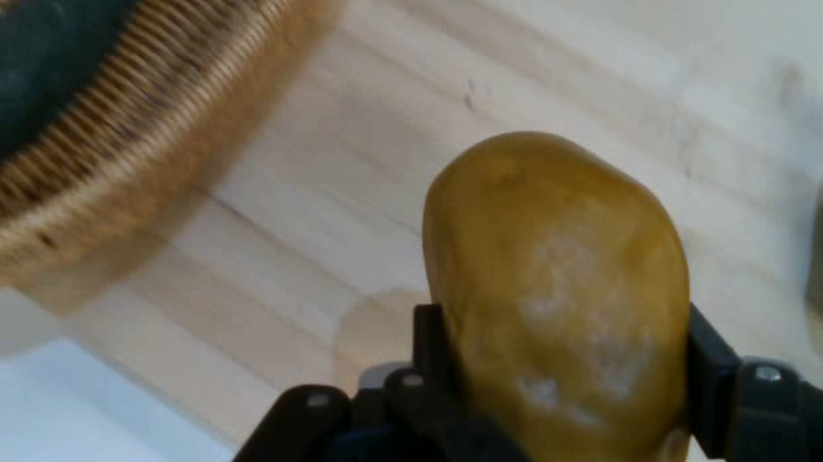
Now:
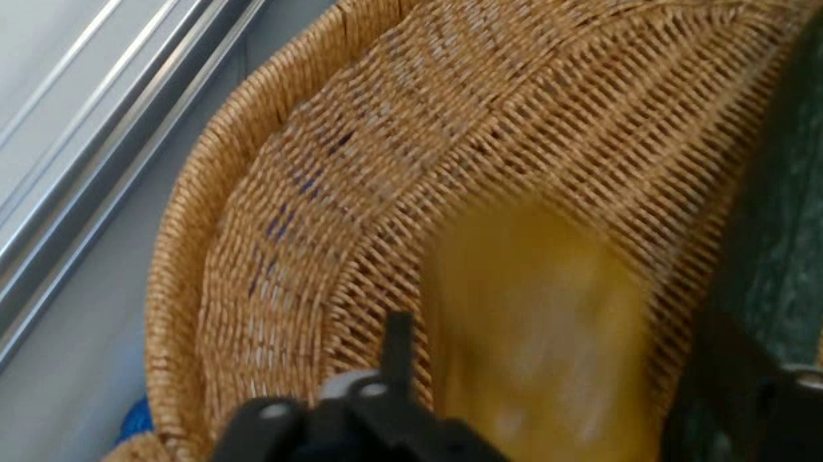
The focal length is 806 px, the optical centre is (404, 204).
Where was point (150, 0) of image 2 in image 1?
out of view
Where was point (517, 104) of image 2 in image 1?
out of view
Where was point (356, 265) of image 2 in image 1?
out of view
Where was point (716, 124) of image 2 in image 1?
out of view
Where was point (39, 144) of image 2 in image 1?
out of view
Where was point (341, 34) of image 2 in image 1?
out of view
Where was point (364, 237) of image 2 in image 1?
out of view
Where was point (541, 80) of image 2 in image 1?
out of view
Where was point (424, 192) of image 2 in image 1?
out of view
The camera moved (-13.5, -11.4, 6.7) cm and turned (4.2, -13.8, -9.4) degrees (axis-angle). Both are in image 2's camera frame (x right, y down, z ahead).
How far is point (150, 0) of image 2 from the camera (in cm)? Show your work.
In image 1: out of view, so can't triangulate
Depth by eye ≈ 49.0 cm
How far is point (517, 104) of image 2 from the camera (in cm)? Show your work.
In image 1: out of view, so can't triangulate
Depth by eye ≈ 35.7 cm
